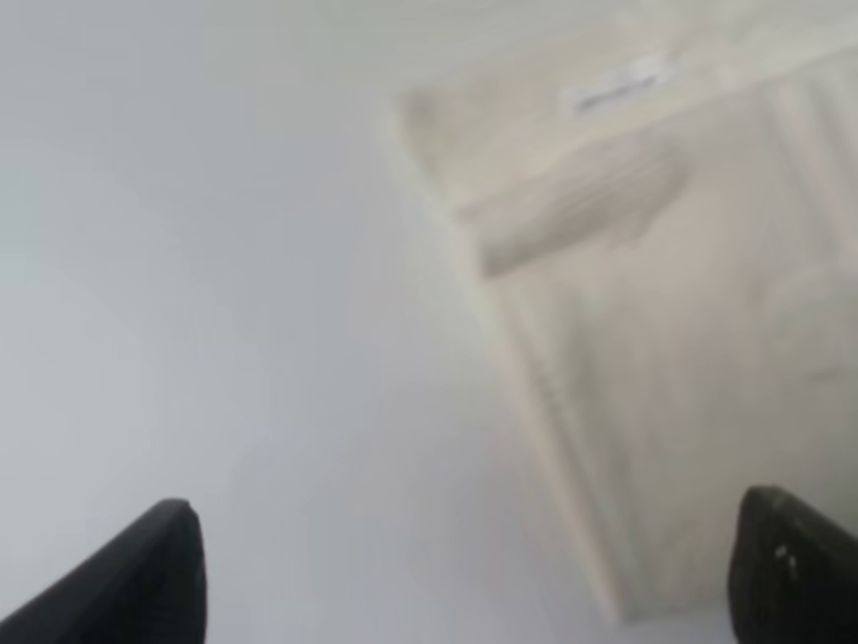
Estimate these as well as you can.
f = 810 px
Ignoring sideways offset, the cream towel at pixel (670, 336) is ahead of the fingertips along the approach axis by 85 millimeters.
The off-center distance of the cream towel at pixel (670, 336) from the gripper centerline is 56 millimeters to the right.
